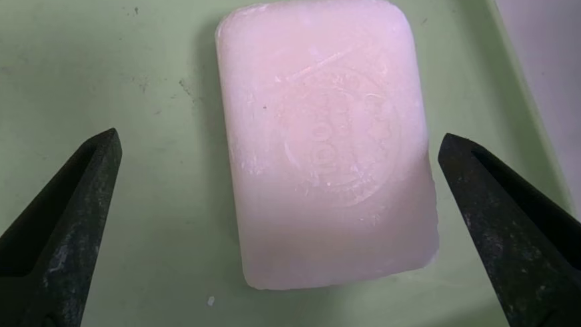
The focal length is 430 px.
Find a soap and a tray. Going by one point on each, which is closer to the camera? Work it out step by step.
Soap: pixel (326, 142), depth ≈ 12.5 cm
Tray: pixel (74, 82), depth ≈ 15.2 cm
Comparison: 12.5 < 15.2
Answer: soap
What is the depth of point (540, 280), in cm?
8.0
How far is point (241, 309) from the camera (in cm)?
14.8
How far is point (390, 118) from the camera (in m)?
0.126
